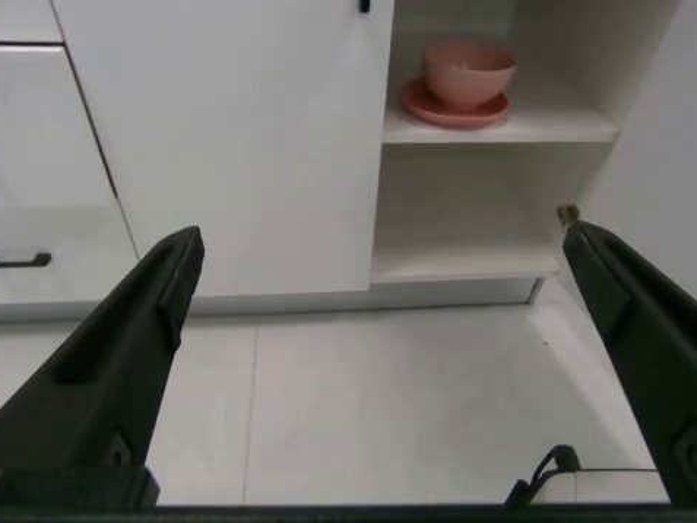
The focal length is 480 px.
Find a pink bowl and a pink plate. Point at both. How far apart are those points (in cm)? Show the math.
Pink bowl: pixel (461, 82), depth ≈ 71.3 cm
Pink plate: pixel (421, 102), depth ≈ 74.7 cm
Difference in the image plane ≈ 5.7 cm
Depth difference = 74.7 − 71.3 = 3.4 cm
Distance = √(difference in the image plane² + depth difference²) = √(5.7² + 3.4²) = 6.6 cm
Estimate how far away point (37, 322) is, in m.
0.920
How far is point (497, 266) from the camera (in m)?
0.928
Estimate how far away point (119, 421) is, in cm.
7.8
